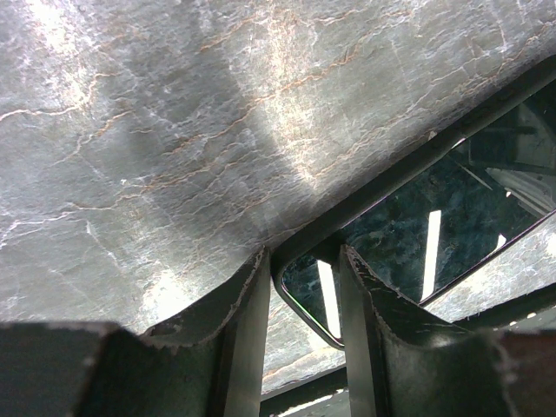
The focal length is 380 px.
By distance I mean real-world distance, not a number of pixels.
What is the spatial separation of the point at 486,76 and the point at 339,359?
15.5cm

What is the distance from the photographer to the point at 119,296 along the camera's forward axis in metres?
0.144

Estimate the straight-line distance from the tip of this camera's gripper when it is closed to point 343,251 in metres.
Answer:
0.019

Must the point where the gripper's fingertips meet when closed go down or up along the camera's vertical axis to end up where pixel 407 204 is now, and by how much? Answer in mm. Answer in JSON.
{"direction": "up", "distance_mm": 21}

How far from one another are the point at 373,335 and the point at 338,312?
0.328ft

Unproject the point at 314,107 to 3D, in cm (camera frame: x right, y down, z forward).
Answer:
(1.2, -3.4, 12.7)

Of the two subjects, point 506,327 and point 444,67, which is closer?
point 444,67

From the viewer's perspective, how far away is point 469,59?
0.133m

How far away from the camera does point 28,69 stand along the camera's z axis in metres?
0.102

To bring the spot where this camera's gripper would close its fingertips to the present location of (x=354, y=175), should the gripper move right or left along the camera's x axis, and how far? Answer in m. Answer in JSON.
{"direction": "right", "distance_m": 0.019}

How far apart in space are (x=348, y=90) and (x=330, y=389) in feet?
0.549

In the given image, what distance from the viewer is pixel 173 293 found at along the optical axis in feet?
0.492

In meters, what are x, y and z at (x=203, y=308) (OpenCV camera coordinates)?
(-0.017, 0.023, 0.087)

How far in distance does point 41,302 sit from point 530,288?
0.841 ft

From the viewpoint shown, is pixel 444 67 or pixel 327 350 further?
pixel 327 350

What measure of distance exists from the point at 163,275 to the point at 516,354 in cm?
13.1

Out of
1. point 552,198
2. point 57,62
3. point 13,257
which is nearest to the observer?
point 57,62

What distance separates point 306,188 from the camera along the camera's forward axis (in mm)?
142

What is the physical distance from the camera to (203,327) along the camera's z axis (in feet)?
0.247

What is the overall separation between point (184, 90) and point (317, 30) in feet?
0.146

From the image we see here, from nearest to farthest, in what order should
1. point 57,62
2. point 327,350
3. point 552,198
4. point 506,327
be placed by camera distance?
point 57,62, point 552,198, point 327,350, point 506,327

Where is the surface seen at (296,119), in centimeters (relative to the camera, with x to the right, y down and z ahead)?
(0.7, -3.0, 12.7)

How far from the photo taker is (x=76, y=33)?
3.95 inches

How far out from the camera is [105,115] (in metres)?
0.112

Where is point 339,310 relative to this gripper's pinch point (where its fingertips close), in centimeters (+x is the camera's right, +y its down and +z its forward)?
(1.6, 2.6, 1.6)

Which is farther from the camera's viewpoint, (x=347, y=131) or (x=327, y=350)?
(x=327, y=350)

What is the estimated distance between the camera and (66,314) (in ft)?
0.466
